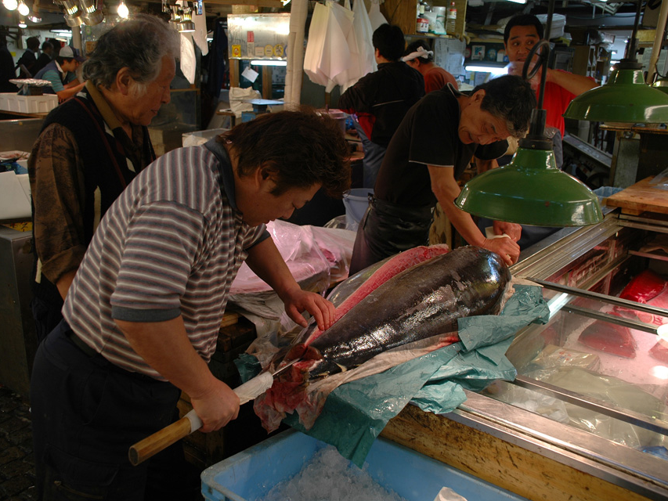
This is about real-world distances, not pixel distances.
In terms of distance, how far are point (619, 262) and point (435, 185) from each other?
178 centimetres

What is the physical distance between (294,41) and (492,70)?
37.6 feet

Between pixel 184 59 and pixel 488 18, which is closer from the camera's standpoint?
pixel 184 59

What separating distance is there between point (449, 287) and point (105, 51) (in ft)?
5.47

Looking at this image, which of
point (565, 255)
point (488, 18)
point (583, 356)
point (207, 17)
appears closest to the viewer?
point (583, 356)

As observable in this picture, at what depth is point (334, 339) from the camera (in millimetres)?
1968

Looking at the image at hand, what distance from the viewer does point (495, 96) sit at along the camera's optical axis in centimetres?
253

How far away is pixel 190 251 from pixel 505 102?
1772mm

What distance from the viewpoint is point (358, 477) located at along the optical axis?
6.12ft

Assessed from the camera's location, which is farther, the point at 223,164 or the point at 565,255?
the point at 565,255

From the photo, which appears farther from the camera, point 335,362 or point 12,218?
point 12,218

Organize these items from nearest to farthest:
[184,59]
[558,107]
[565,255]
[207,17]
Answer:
1. [565,255]
2. [558,107]
3. [184,59]
4. [207,17]

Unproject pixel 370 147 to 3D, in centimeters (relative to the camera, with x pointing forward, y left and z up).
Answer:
(533, -37, 103)

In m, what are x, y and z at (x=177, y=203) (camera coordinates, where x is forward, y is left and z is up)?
(1.32, 0.39, 0.12)

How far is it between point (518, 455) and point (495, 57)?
14320 mm

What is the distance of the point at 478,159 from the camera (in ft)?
11.0

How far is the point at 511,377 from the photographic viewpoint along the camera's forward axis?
1932 mm

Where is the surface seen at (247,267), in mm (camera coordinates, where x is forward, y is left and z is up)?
(2983, 488, -95)

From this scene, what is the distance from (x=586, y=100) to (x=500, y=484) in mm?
1702

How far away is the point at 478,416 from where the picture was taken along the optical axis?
1.68m

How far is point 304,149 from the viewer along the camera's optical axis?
1404mm

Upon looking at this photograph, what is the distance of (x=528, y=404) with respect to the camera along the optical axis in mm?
2055

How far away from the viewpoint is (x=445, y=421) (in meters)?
1.72
